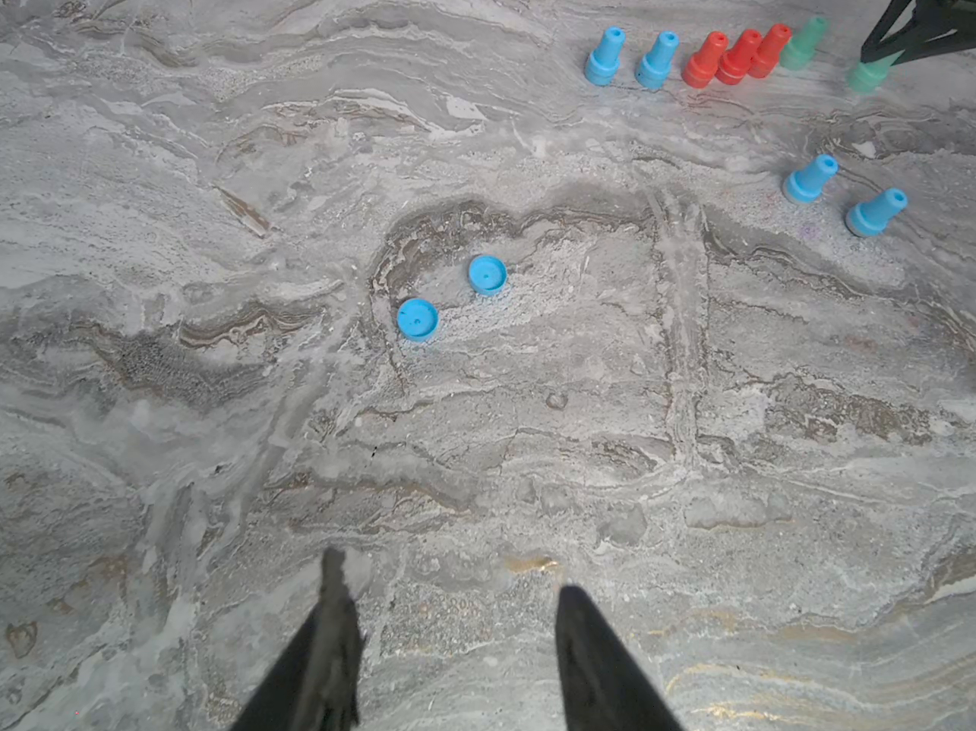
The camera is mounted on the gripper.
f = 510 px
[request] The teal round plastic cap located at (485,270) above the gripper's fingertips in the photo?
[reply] yes
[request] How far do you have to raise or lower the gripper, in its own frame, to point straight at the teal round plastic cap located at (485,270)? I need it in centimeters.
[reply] 3.8 cm down
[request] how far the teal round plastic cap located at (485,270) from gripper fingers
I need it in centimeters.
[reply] about 27.2 cm
